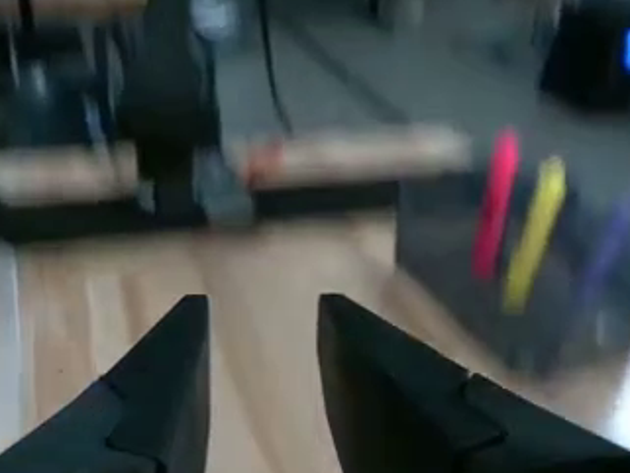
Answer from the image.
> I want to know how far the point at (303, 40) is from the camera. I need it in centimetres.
423.6 centimetres
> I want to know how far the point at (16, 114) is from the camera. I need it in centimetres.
213.3 centimetres
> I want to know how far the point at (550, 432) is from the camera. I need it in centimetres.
6.6 centimetres
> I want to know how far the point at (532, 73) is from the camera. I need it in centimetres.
403.2 centimetres
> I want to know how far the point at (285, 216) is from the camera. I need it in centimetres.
62.8 centimetres
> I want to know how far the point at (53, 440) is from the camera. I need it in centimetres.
5.8 centimetres
